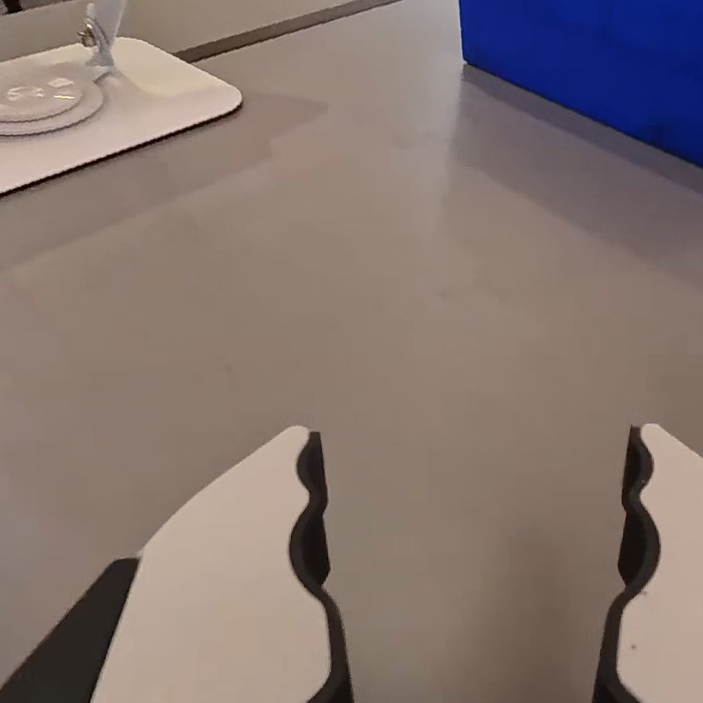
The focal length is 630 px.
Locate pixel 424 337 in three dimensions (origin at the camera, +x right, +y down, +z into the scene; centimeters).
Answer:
(3.8, -0.4, 29.8)

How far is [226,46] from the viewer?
58.9 centimetres

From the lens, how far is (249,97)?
0.507 metres

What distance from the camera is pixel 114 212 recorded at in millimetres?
401

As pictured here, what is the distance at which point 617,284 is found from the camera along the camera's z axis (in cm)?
31.4

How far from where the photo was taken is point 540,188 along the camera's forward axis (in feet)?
1.281

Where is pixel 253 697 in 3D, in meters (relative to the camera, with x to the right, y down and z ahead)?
(-0.010, 0.039, 0.067)

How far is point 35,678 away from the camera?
0.075 m

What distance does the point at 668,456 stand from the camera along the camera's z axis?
0.331ft

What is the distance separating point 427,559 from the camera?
0.685 ft

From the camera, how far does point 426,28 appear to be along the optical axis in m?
0.598
